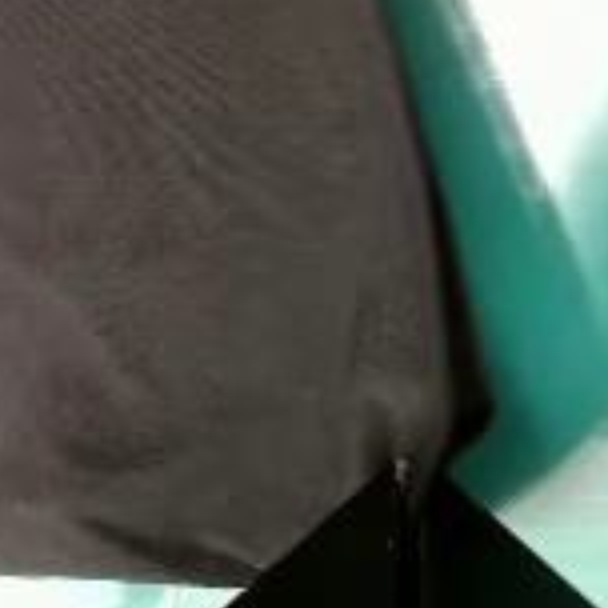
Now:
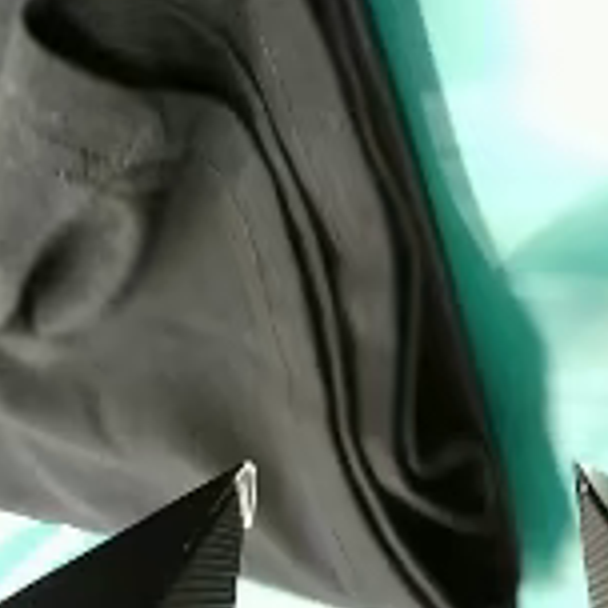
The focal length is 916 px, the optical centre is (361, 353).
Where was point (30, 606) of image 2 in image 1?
on the gripper
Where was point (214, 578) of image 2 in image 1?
on the gripper
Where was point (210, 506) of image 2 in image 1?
on the gripper
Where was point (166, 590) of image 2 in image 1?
on the gripper
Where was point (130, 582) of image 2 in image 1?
on the gripper
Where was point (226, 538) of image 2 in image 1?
on the gripper
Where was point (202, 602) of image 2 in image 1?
on the gripper
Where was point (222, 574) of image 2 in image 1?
on the gripper
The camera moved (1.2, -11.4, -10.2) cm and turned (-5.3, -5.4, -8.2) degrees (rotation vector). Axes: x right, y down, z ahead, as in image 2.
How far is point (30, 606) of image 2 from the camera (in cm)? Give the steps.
In image 1: it moves with the camera, so can't triangulate
Depth ~ 10.9 cm
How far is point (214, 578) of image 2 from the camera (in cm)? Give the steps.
In image 1: it moves with the camera, so can't triangulate
Depth ~ 14.4 cm
